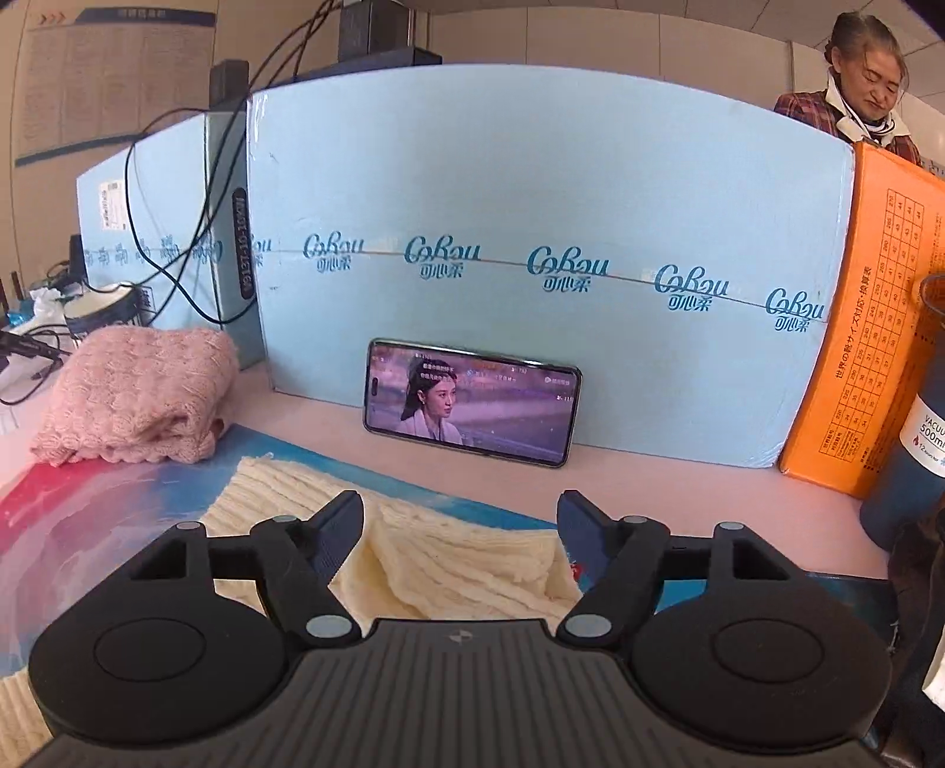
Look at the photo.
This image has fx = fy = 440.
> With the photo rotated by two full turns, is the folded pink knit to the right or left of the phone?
left
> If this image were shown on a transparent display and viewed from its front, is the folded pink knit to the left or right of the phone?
left
